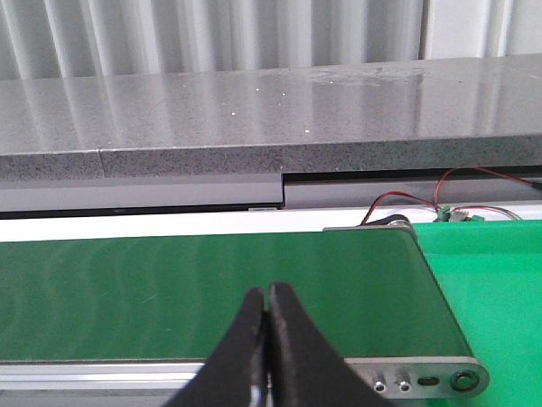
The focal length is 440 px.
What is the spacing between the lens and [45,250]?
1.300 feet

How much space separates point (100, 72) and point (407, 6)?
715 millimetres

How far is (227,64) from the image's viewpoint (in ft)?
3.361

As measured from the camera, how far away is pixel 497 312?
1.274ft

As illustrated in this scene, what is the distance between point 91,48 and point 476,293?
3.135ft

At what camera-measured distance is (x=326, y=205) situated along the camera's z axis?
60.1 cm

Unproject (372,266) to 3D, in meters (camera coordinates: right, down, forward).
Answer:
(0.078, 0.048, 0.346)

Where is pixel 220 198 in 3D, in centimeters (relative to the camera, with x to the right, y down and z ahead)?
(-6.9, -0.7, 60.6)

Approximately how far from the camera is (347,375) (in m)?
0.073

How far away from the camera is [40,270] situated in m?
0.367

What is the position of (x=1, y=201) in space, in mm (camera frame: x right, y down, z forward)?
(-365, -3, 602)

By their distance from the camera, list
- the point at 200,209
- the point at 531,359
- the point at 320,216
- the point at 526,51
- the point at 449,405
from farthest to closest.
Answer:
1. the point at 526,51
2. the point at 200,209
3. the point at 320,216
4. the point at 531,359
5. the point at 449,405

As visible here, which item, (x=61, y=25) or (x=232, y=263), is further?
(x=61, y=25)

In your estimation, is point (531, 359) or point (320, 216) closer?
point (531, 359)

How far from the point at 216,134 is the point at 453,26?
69.8cm

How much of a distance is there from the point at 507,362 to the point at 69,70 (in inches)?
40.93

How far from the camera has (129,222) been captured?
1.928 feet

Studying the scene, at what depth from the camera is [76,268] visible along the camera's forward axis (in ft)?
1.206

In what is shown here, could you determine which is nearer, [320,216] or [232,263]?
[232,263]

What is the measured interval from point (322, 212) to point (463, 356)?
33.3 cm

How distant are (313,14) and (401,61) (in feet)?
0.755

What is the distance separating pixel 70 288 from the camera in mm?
343

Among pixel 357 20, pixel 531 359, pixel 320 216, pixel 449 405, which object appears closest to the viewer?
pixel 449 405
